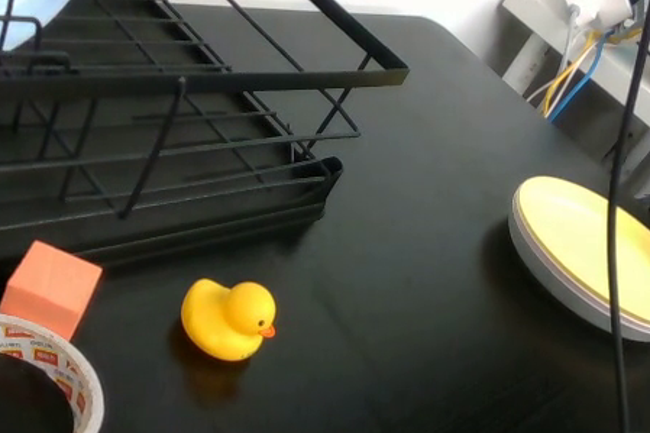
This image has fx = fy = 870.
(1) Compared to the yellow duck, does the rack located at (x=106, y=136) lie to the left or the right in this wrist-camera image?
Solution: left
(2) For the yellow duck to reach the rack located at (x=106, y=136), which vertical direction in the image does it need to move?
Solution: up
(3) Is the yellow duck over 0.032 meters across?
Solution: yep
